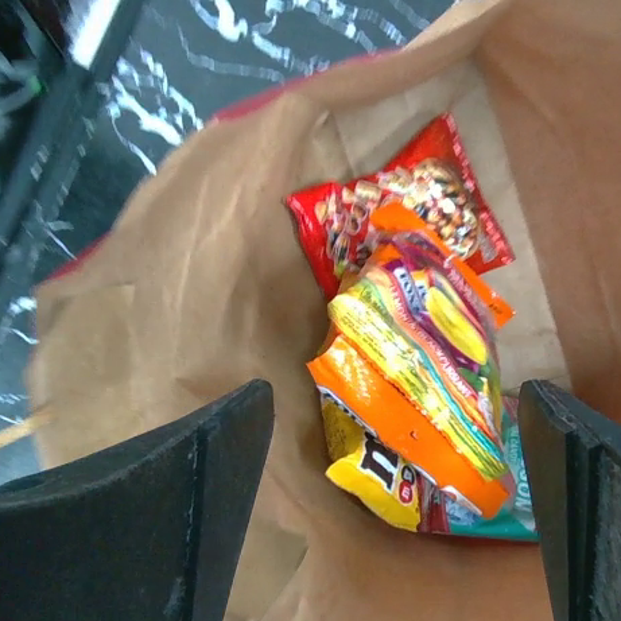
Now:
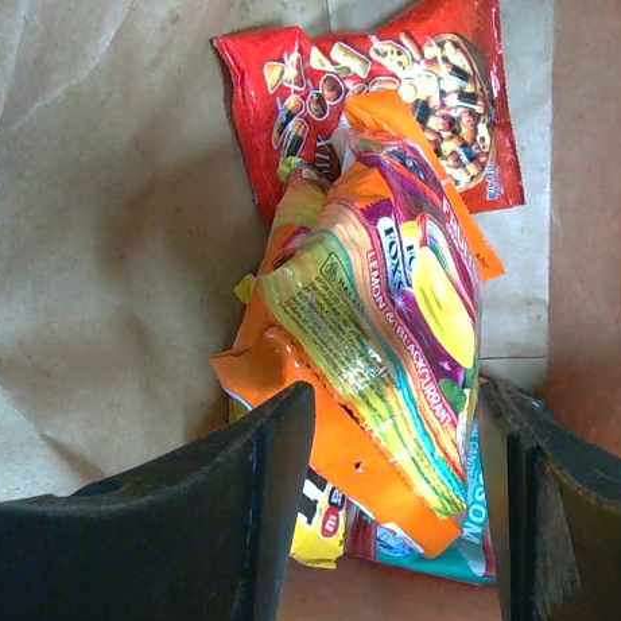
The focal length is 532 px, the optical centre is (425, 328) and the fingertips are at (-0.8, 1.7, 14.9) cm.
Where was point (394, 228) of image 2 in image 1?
[406, 274]
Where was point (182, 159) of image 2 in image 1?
[274, 270]
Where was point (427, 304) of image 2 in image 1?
[441, 322]
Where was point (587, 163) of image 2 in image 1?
[550, 217]
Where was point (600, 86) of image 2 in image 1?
[540, 165]
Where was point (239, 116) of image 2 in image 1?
[304, 242]
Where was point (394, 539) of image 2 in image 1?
[459, 509]
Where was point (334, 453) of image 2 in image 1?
[394, 425]
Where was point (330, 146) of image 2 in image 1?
[365, 247]
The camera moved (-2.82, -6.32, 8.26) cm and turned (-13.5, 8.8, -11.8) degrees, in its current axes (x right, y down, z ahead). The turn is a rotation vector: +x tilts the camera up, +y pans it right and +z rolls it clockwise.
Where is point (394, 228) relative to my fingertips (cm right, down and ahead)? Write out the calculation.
Match in image 1: (406, 274)
Lens distortion: small
Corrected for the turn = (406, 274) rotated by (13.5, -8.8, 11.8) degrees = (346, 129)
Shift in y = 129 − 228 = -99 px
Pixels from centre = 129 − 328 = -199 px
Depth = (focal length × move down − pixels from centre × move ahead) ÷ shift = (532 × (-6.32) − (-199) × 8.26) ÷ (-99) = (-3362.24 − (-1643.74)) ÷ (-99) = -1718.5 ÷ (-99) = 17.4 cm
Right of the camera = (x − centre x) × depth ÷ focal length = (394 − 425) × 17.4 ÷ 532 = -1.0 cm
Down from the camera = (y − centre y) × depth ÷ focal length = (228 − 328) × 17.4 ÷ 532 = -3.3 cm
Offset = (right, down, depth) − fingertips = (-1.0, -3.3, 17.4) − (-0.8, 1.7, 14.9) = (-0.2, -5.0, 2.5) cm
Would the fingertips close on that exact spot? no
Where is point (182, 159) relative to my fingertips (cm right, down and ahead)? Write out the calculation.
Match in image 1: (274, 270)
Lens distortion: small
Corrected for the turn = (274, 270) rotated by (13.5, -8.8, 11.8) degrees = (199, 87)
Shift in y = 87 − 159 = -72 px
Pixels from centre = 87 − 328 = -241 px
Depth = (focal length × move down − pixels from centre × move ahead) ÷ shift = (532 × (-6.32) − (-241) × 8.26) ÷ (-72) = (-3362.24 − (-1990.66)) ÷ (-72) = -1371.58 ÷ (-72) = 19.0 cm
Right of the camera = (x − centre x) × depth ÷ focal length = (182 − 425) × 19.0 ÷ 532 = -8.7 cm
Down from the camera = (y − centre y) × depth ÷ focal length = (159 − 328) × 19.0 ÷ 532 = -6.0 cm
Offset = (right, down, depth) − fingertips = (-8.7, -6.0, 19.0) − (-0.8, 1.7, 14.9) = (-7.9, -7.7, 4.1) cm
Would the fingertips close on that exact spot? no
